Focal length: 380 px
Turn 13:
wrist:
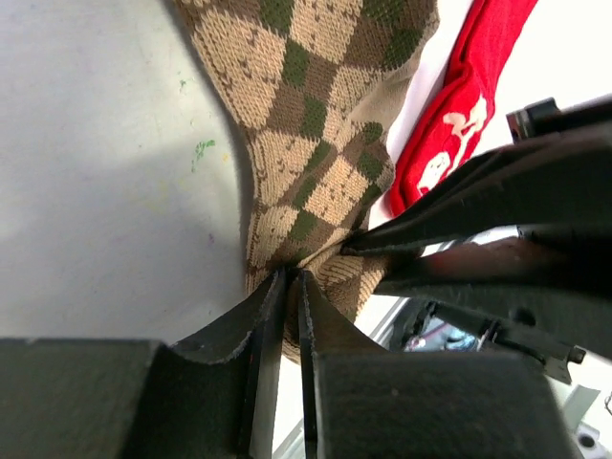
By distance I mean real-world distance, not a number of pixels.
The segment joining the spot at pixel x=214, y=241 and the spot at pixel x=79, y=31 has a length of 2.7 inches.
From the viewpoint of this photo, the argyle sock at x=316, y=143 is 5.1 inches away.
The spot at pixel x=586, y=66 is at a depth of 18.9 inches.
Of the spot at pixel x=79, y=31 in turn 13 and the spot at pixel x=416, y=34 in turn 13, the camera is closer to the spot at pixel x=79, y=31 in turn 13.
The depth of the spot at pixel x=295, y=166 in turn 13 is 5.0 inches.
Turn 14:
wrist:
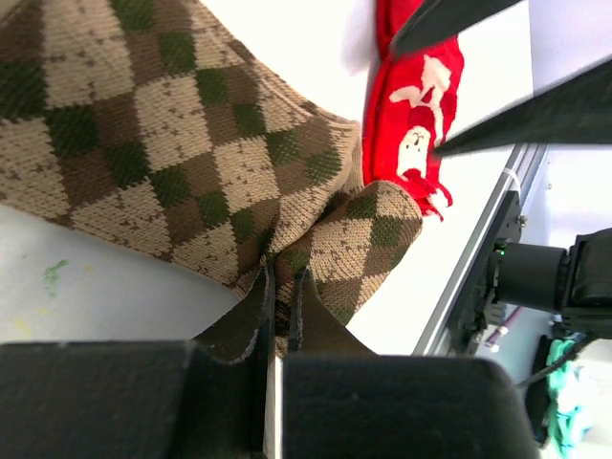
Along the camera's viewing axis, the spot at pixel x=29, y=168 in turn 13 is 2.8 inches out.
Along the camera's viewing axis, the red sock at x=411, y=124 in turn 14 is 8.9 inches out.
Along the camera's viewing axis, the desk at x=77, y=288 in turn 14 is 4.3 inches out.
